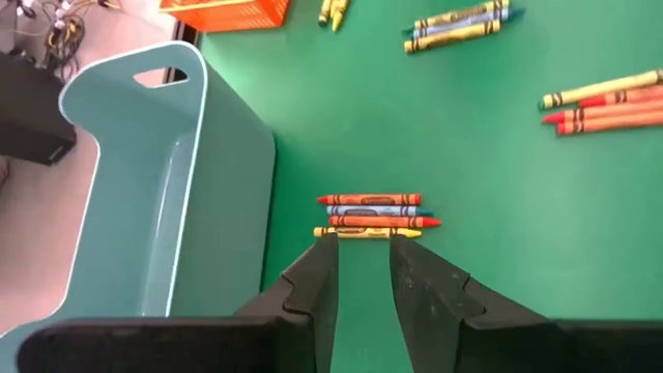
As shown by the wrist cam, the gripper reaches the yellow crayon at (484, 29) in aim by moving up.
For alignment with the teal bin at (176, 184), the direction of travel is left.
Distance from the fingertips to the blue crayon at (335, 210): 18.6 cm.
Looking down the gripper's axis, the fingertips are behind the teal bin at (176, 184) by 26.4 cm.
Aligning the TCP with the yellow crayon at (484, 29) requires a shift to the right.
